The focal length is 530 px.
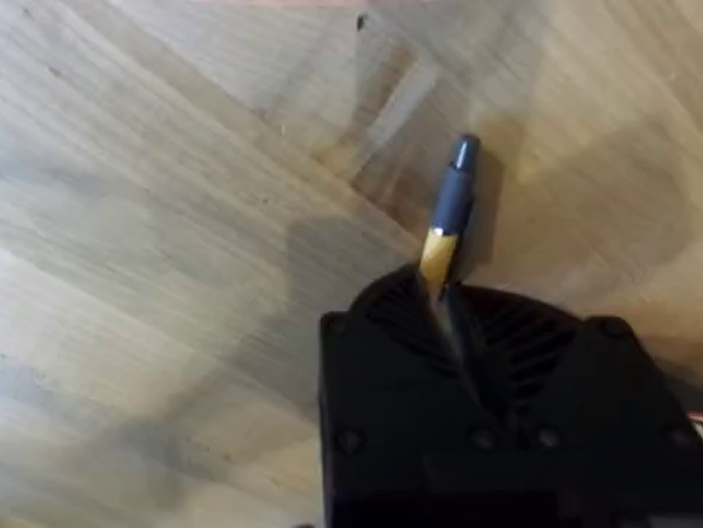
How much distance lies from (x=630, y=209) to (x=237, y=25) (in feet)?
0.51

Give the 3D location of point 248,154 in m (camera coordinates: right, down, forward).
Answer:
(-0.034, -0.036, 0.175)

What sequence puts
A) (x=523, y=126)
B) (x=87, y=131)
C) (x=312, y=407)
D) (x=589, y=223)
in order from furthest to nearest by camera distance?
(x=312, y=407), (x=589, y=223), (x=523, y=126), (x=87, y=131)

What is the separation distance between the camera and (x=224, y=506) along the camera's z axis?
0.26 m

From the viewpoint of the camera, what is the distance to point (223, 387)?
0.22 m

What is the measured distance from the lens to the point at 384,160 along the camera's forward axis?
0.18m

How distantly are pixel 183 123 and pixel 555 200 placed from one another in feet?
0.44

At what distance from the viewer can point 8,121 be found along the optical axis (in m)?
0.16

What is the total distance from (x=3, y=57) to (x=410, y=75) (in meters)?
0.12

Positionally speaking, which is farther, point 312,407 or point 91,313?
point 312,407

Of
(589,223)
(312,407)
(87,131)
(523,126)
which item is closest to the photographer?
(87,131)

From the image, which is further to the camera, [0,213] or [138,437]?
[138,437]

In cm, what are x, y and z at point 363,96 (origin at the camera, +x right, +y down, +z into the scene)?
(0.4, -5.4, 17.2)

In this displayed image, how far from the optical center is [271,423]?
23.7 cm

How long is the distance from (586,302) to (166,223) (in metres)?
0.17

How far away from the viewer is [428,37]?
16.7cm

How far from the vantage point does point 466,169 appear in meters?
0.18

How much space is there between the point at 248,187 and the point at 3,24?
0.08 meters

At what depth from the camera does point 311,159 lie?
17.9 centimetres

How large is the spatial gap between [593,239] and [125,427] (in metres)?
0.21

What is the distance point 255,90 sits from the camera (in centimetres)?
16.5

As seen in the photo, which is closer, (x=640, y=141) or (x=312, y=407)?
(x=640, y=141)

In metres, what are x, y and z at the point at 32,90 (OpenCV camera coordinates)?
(-0.096, -0.052, 0.154)
